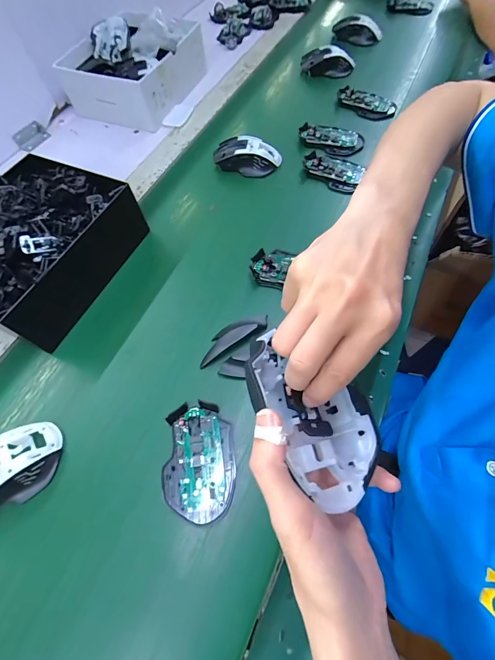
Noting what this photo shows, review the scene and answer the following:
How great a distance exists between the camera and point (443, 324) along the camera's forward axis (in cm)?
67.0

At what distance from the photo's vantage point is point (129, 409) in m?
0.46

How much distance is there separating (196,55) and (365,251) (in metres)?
0.74

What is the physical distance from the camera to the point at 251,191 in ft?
1.80

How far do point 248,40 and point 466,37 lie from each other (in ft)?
1.63

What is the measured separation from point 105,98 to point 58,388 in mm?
527

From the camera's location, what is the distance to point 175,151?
1.921 ft

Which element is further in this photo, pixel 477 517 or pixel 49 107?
pixel 49 107

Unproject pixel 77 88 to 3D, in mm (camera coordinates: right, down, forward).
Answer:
(-314, -450, 593)

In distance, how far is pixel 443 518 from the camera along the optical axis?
0.746 ft

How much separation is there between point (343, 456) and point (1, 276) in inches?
15.82

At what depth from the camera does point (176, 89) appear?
61.8 cm

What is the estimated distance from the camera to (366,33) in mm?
692

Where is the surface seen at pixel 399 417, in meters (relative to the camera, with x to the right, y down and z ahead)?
(0.206, 0.118, 0.429)

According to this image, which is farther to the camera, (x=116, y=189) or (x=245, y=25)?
(x=245, y=25)

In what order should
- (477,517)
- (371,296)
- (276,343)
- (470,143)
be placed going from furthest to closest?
(470,143)
(477,517)
(276,343)
(371,296)

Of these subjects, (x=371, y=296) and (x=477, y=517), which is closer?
(x=371, y=296)

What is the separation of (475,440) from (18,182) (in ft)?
1.88

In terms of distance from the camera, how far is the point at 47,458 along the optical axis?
1.146ft

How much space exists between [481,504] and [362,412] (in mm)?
103

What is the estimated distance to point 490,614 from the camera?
194 mm

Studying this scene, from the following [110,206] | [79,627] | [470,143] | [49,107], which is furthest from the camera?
[49,107]

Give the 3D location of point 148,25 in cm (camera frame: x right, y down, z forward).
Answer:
(-18.9, -58.7, 60.7)
